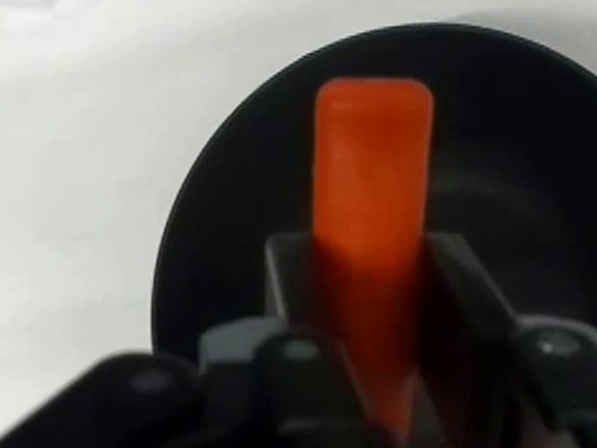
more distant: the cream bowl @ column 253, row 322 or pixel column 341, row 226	No cream bowl in this image.
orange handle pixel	column 373, row 157
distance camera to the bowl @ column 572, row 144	34 cm.
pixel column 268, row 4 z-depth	44 cm.
